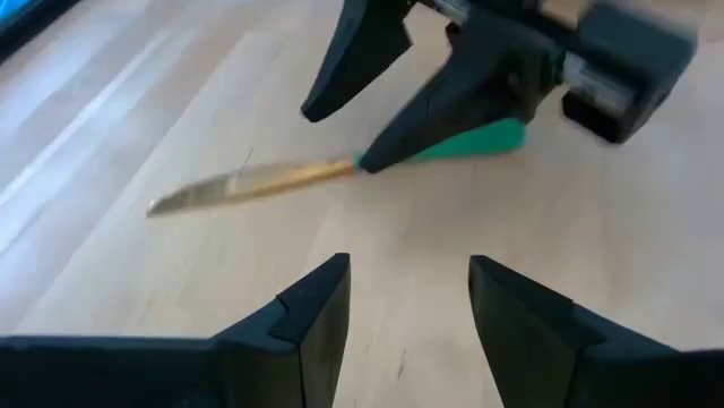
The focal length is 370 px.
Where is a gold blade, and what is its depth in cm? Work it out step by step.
Position in the image: (250, 183)
Endpoints: (149, 207), (353, 157)
Span in pixels = √((353 - 149)² + (207 - 157)²) = 210 px
Actual span ≈ 13.3 cm
Depth = focal length × actual span / span in pixels = 370 × 13.3 / 210 = 23.4 cm
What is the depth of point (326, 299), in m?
0.08
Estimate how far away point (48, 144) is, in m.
0.28
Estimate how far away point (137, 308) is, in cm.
19.3
